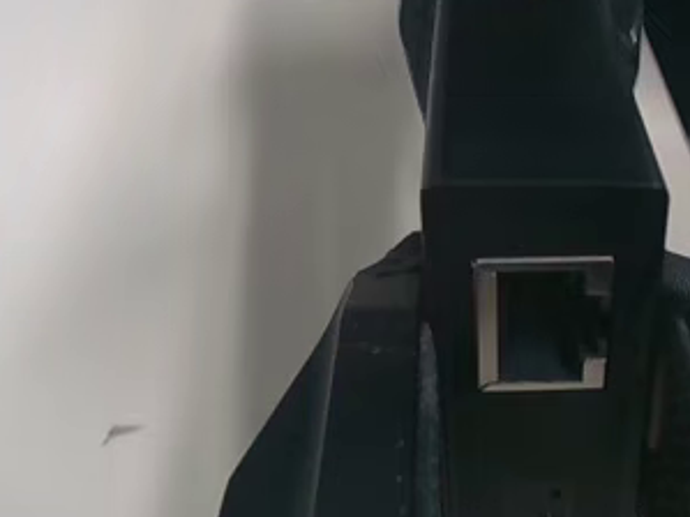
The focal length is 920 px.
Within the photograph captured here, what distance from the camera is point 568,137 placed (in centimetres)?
7.9

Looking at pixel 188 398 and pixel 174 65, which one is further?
pixel 174 65

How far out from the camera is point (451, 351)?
8.0cm

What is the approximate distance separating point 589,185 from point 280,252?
164 mm

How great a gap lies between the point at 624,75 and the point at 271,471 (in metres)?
0.054

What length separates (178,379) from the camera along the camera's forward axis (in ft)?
0.661

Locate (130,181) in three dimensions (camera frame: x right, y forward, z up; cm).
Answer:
(-5.5, 24.3, 2.0)

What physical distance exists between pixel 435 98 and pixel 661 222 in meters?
0.028

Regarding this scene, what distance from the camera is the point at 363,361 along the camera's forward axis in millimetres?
74

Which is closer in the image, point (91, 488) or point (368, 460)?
point (368, 460)

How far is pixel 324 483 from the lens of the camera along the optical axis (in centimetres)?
6.4

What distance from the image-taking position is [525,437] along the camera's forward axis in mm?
83

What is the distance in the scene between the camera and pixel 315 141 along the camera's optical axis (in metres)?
0.266

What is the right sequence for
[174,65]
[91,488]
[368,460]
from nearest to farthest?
[368,460] < [91,488] < [174,65]

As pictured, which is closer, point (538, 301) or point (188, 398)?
point (538, 301)

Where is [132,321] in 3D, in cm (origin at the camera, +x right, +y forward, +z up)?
(-4.7, 21.0, -1.4)

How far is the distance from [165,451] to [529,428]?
0.121m

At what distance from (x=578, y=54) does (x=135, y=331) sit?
13.8 centimetres

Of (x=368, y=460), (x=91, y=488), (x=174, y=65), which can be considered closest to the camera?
(x=368, y=460)

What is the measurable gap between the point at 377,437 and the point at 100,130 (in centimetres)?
20.7

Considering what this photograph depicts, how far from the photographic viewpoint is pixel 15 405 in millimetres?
192

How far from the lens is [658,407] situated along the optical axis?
7.8 centimetres

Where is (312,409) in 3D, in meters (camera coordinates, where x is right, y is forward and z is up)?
(-0.002, 0.071, -0.011)
